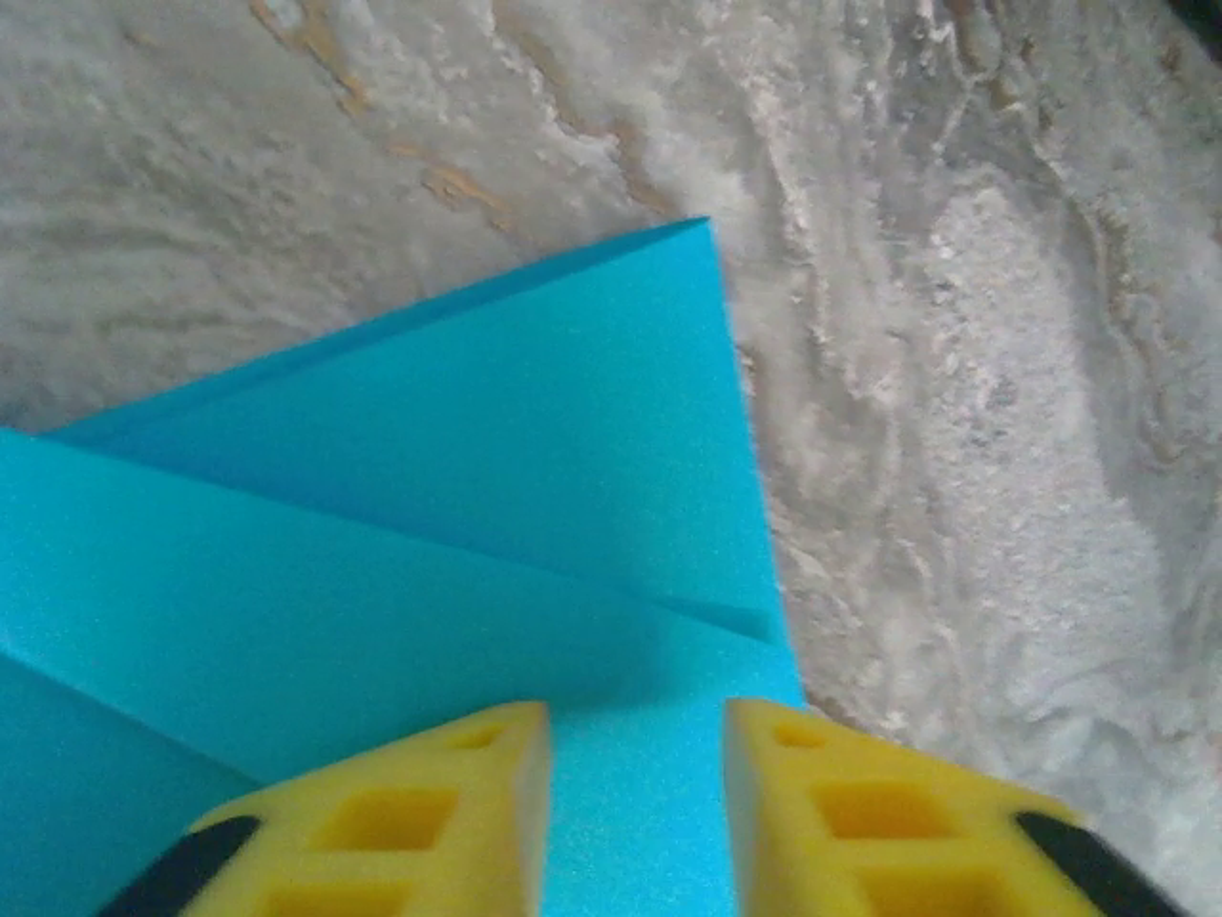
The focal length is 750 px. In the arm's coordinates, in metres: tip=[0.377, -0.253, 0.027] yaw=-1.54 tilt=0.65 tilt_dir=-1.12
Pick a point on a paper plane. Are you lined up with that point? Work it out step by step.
Paper plane: pixel (459, 516)
Going straight down, the gripper lands at: (631, 741)
Offset right in the picture ≈ -0.021 m
Offset up in the picture ≈ 0.033 m
Picture right, in the arm's axes = (cos(yaw), sin(yaw)) = (cos(-1.54), sin(-1.54)) = (0.031, -1.000)
Picture up, in the arm's axes = (-sin(yaw), cos(yaw)) = (1.000, 0.031)
Move = offset right · picture right + offset up · picture up = -0.021 · (0.031, -1.000) + 0.033 · (1.000, 0.031) = (0.032, 0.022) m
Target = tip + move = (0.377, -0.253) + (0.032, 0.022) = (0.409, -0.231) m
Distance to move = √(0.032² + 0.022²) = 0.039 m
Lined up (within 0.02 m)? 0.039 ≥ 0.02, so no
